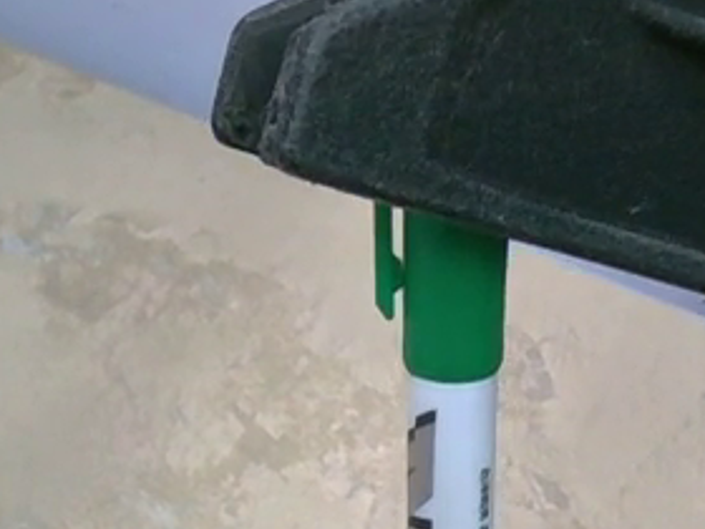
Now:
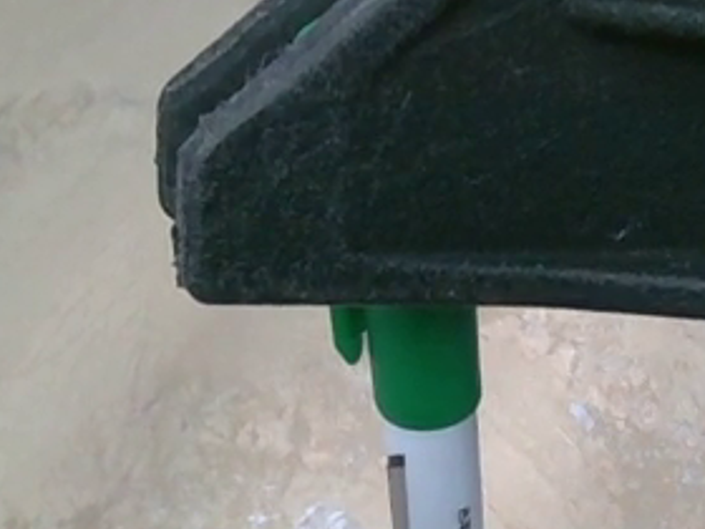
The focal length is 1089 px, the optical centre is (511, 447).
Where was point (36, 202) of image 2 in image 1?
out of view
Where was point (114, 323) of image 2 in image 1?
out of view
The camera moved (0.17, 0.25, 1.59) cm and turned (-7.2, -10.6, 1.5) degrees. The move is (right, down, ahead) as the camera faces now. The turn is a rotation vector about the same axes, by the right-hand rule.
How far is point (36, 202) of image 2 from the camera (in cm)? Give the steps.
Match in image 1: out of view, so can't triangulate
Estimated depth ≈ 51.5 cm
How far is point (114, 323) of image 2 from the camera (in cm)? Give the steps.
Match in image 1: out of view, so can't triangulate
Estimated depth ≈ 47.9 cm
